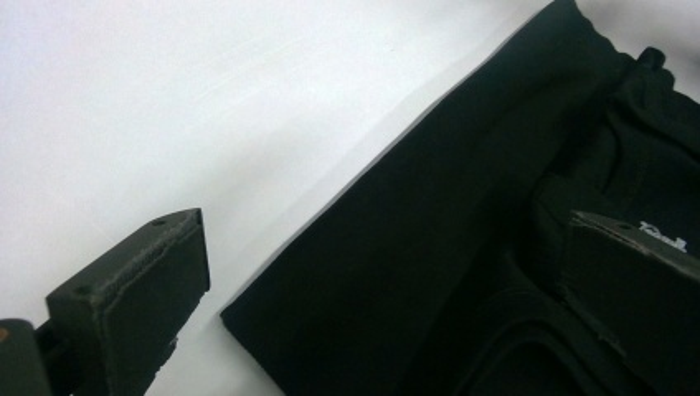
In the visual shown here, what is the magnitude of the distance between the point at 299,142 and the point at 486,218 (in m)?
0.108

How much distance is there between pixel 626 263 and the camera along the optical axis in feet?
0.229

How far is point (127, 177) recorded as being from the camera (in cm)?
16.5

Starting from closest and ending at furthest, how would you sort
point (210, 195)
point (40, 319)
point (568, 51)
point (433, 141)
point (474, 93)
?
point (40, 319)
point (210, 195)
point (433, 141)
point (474, 93)
point (568, 51)

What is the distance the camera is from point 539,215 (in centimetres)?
16.1

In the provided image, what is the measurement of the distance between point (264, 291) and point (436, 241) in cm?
8.6

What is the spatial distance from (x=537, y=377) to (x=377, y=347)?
0.070m

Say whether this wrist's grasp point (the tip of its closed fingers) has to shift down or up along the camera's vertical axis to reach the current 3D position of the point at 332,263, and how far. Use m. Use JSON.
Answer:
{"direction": "down", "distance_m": 0.022}

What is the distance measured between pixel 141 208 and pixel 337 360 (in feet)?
0.356

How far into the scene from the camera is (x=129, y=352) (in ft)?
0.199

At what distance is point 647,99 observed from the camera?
23.6cm

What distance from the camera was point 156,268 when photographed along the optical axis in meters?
0.069

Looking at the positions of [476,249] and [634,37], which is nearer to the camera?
[476,249]

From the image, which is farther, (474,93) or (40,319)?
(474,93)

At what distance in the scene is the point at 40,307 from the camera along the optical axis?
134mm

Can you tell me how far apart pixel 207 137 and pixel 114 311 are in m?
0.140

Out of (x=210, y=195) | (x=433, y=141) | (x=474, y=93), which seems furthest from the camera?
(x=474, y=93)

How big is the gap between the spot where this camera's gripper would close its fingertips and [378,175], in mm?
79

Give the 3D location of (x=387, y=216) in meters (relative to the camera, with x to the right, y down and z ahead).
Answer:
(0.019, 0.009, 0.180)

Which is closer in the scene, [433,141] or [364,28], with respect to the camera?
[433,141]

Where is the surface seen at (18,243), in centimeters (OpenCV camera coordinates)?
(-13.3, 1.8, 14.3)

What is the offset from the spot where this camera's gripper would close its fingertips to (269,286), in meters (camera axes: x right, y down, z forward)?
(-0.043, 0.029, 0.037)

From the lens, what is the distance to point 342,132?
205 millimetres

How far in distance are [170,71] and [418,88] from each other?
15.0 centimetres

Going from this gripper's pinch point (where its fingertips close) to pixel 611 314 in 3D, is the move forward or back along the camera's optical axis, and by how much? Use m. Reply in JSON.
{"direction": "back", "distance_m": 0.041}

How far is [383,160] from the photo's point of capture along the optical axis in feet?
0.637

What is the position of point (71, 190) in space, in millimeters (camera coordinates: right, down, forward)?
(-123, -3, 157)
